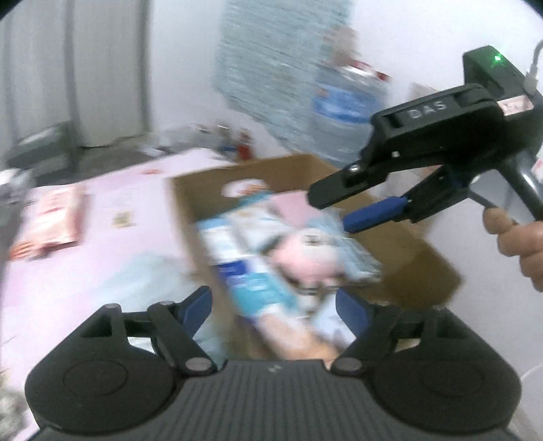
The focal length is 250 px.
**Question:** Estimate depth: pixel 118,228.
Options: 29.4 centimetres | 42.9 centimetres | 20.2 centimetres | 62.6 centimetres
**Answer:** 42.9 centimetres

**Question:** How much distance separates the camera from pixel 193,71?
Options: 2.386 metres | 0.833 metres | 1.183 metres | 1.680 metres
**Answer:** 1.680 metres

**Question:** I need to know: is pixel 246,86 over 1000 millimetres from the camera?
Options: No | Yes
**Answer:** Yes

